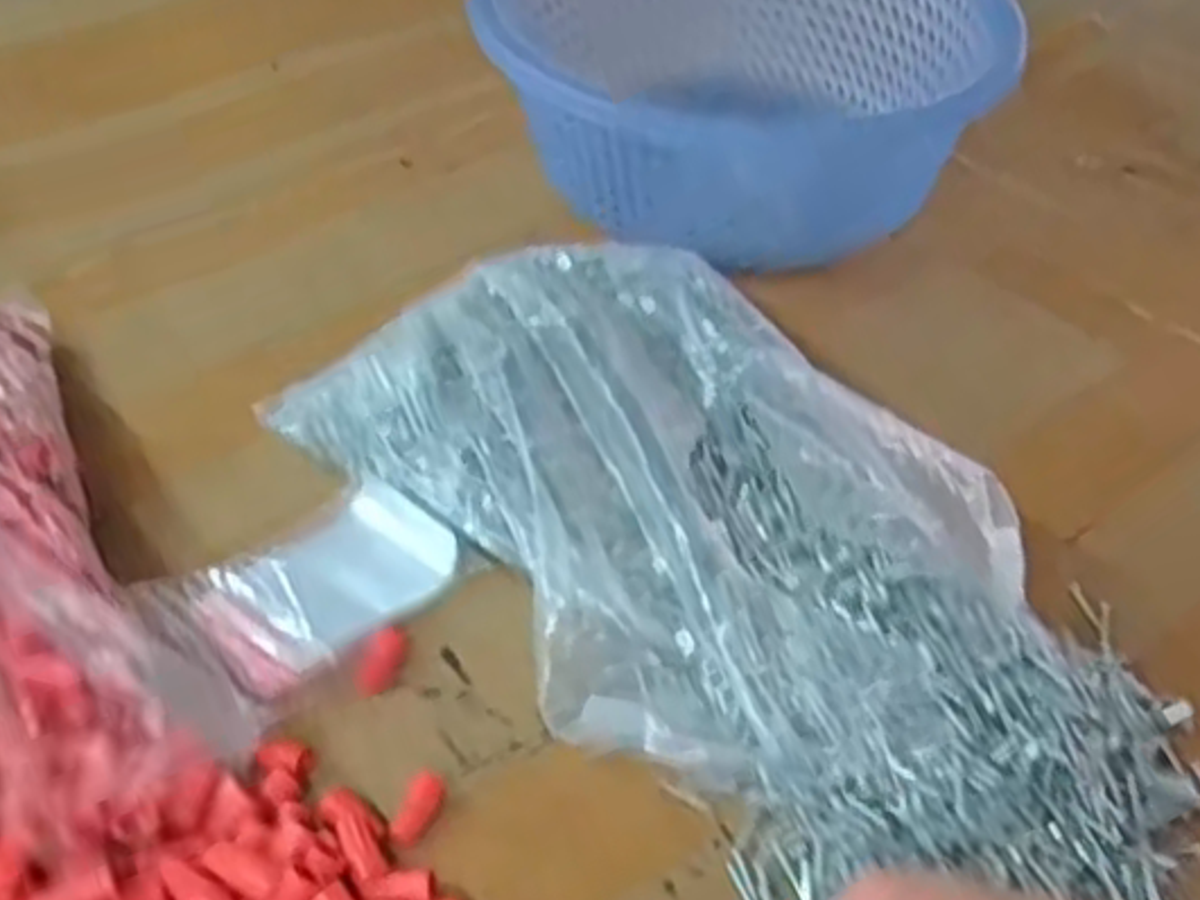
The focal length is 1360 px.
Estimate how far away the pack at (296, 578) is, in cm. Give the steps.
Edge pixels: (176, 649), (447, 525)
Physical span ≈ 10.8 cm
Apparent span = √((447 - 176)² + (649 - 525)²) = 298 px
Depth = focal length × physical span / apparent span = 1360 × 10.8 / 298 = 49.3 cm
